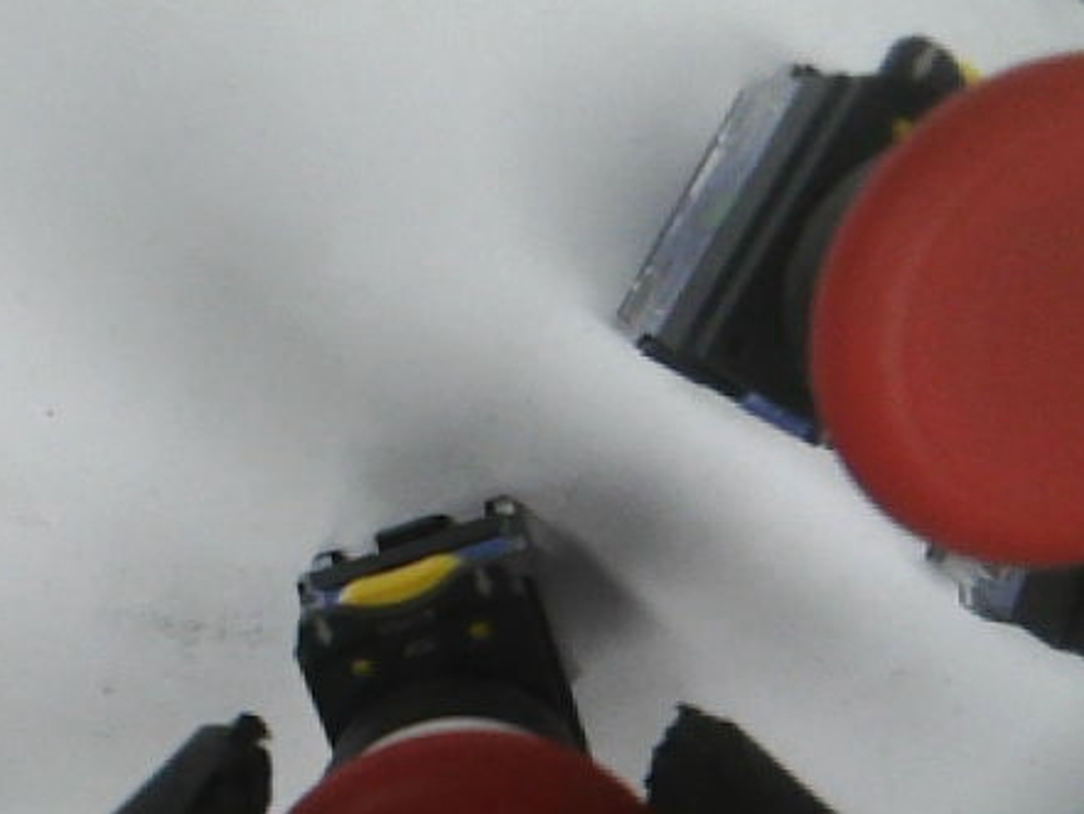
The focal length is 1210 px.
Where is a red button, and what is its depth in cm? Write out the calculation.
Position in the image: (1031, 340)
Edge pixels: (1028, 65), (1028, 564)
Size in pixels = 564 - 65 = 499 px
True size: about 3.7 cm
Distance from the camera = focal length * true size / size in pixels = 1210 * 3.7 / 499 = 9.0 cm
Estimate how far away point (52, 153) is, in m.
0.154
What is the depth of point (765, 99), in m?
0.142
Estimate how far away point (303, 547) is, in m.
0.171
